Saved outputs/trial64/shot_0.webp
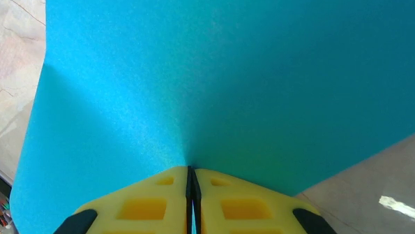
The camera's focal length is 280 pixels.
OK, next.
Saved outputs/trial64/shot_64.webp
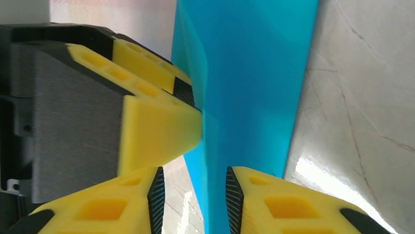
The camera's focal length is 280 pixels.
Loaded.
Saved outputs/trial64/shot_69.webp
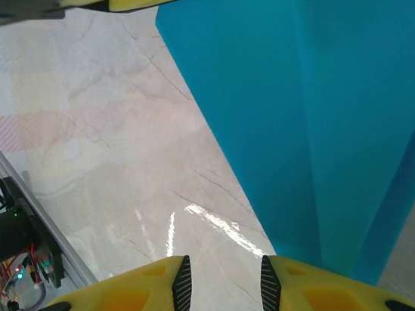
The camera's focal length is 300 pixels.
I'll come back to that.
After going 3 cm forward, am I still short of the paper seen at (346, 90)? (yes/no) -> No.
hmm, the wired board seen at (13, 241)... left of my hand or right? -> Left.
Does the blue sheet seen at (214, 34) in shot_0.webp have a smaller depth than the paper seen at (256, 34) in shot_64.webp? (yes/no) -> Yes.
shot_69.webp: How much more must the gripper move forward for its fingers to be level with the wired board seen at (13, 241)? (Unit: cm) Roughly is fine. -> 22 cm.
